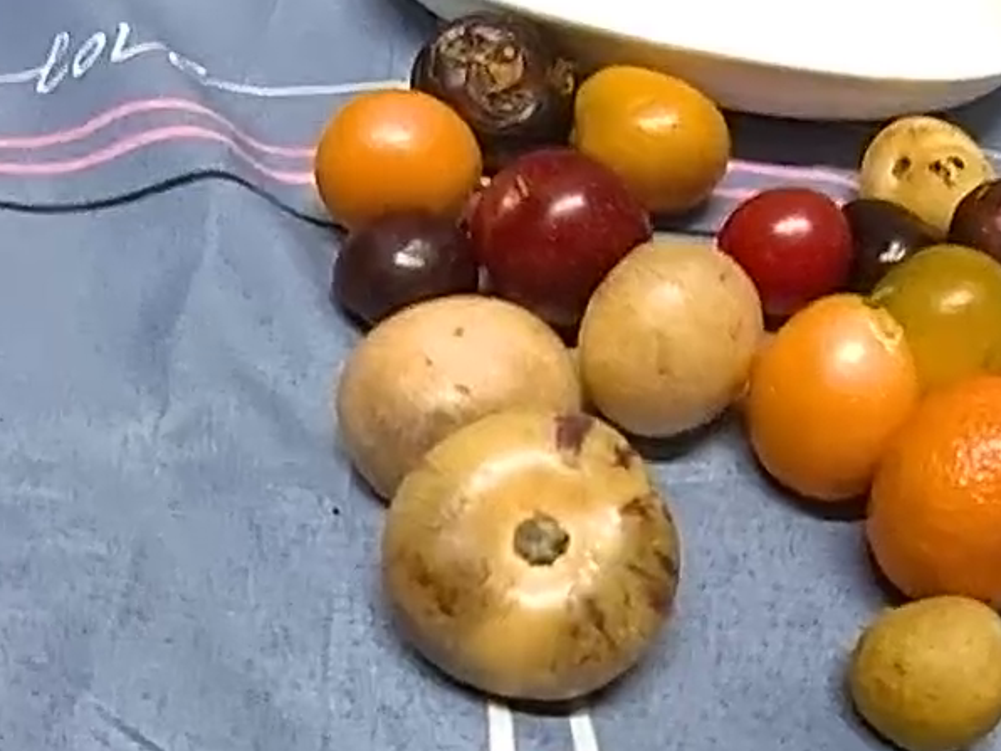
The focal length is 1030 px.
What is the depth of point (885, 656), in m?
0.162
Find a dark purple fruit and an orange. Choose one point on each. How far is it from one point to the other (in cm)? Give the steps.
Dark purple fruit: at (408, 256), depth ≈ 20.8 cm
Orange: at (978, 491), depth ≈ 16.3 cm
Offset in the image plane ≈ 11.3 cm
Depth offset = 20.8 - 16.3 = 4.5 cm
Straight-line distance = sqrt(offset in the image plane^2 + depth offset^2) = sqrt(11.3^2 + 4.5^2) = 12.2 cm
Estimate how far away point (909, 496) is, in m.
0.170
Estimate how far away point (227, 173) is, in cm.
23.8
